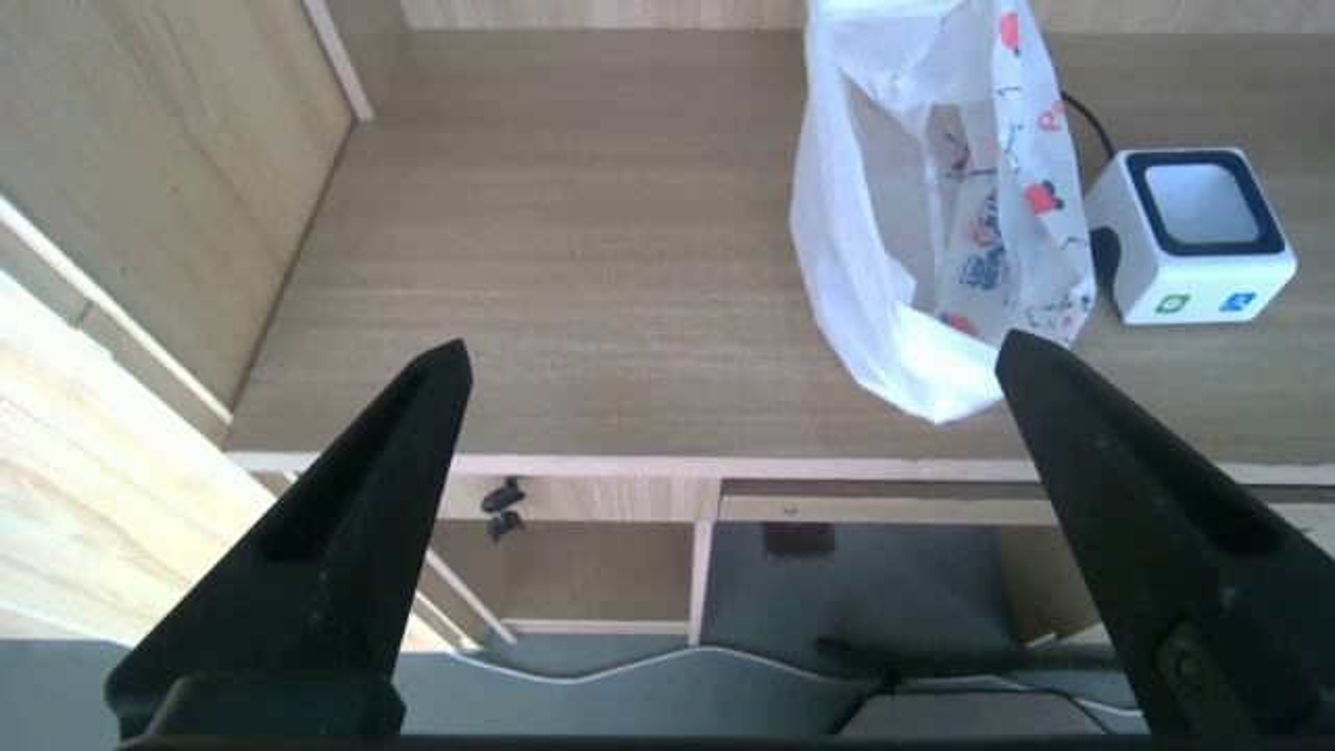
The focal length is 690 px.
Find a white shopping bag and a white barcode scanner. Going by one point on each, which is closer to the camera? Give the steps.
White shopping bag: at (939, 209), depth ≈ 53.0 cm
White barcode scanner: at (1194, 253), depth ≈ 44.1 cm
Compare the depths: 44.1 < 53.0
Answer: white barcode scanner
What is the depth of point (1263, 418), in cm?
44.2
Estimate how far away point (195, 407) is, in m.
0.419
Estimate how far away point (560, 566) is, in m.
0.978
